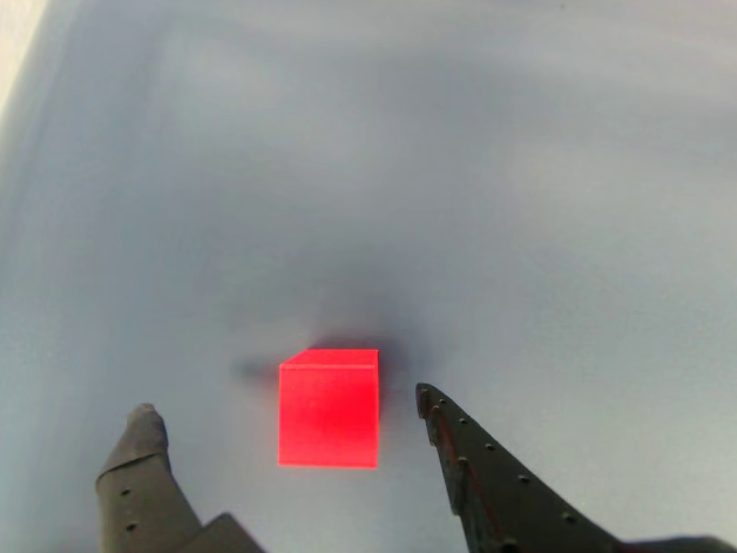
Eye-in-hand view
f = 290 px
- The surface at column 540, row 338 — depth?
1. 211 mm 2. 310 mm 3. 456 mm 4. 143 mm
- 4
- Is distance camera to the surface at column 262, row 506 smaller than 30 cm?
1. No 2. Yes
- 2
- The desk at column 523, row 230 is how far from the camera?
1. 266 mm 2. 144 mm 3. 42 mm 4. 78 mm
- 2
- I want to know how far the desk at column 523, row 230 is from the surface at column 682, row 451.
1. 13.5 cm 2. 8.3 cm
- 1
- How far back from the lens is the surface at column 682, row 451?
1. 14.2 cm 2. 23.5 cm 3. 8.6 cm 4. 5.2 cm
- 1
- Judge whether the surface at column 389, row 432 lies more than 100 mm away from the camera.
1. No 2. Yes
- 2
